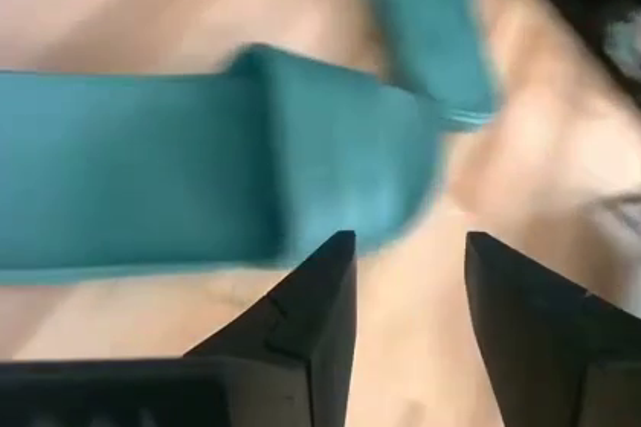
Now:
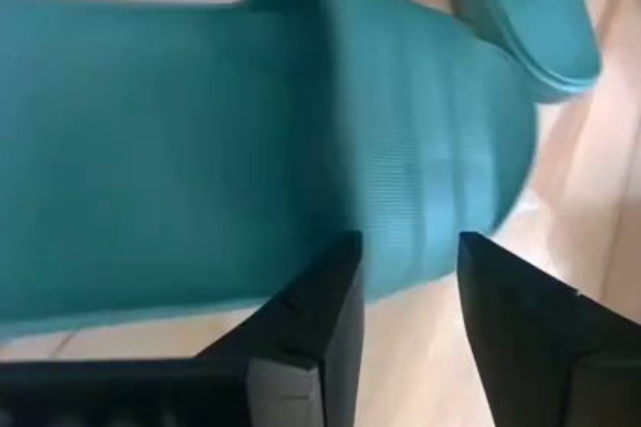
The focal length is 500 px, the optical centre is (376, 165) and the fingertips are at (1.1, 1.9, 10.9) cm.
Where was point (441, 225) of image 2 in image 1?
[355, 218]
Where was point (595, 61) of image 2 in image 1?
[498, 99]
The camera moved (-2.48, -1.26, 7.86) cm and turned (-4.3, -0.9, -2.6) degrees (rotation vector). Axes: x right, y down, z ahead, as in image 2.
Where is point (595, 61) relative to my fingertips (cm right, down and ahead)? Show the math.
Same point in image 1: (498, 99)
Lens distortion: small
Without the rotation = (498, 99) rotated by (4.3, 0.9, 2.6) degrees = (512, 66)
Parallax in x = 512 - 595 = -83 px
Pixels from centre = 512 - 376 = 136 px
Depth = (focal length · move right - pixels from centre · move ahead) / parallax = (500 · (-2.48) - 136 · 7.86) / (-83) = (-1240 - 1068.96) / (-83) = -2308.96 / (-83) = 27.8 cm
Right of the camera = (x - centre x) · depth / focal length = (595 - 376) · 27.8 / 500 = 12.2 cm
Down from the camera = (y - centre y) · depth / focal length = (61 - 165) · 27.8 / 500 = -5.8 cm
From the fingertips = (right, down, depth) - fingertips = (12.2, -5.8, 27.8) - (1.1, 1.9, 10.9) = (11.1, -7.7, 16.9) cm
If I closed now, would that point be between the fingertips? no
